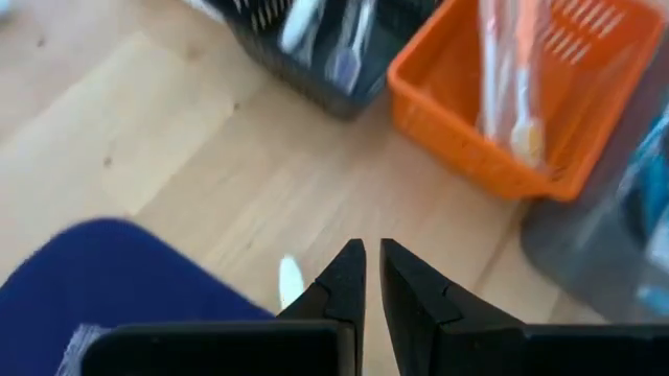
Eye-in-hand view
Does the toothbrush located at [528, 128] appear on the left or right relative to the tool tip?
Right
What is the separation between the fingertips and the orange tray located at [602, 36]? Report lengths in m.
About 0.24 meters
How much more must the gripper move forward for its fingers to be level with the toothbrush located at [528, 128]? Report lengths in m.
About 0.11 meters
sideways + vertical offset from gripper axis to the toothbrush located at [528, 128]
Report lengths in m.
Right by 0.10 meters, up by 0.02 meters
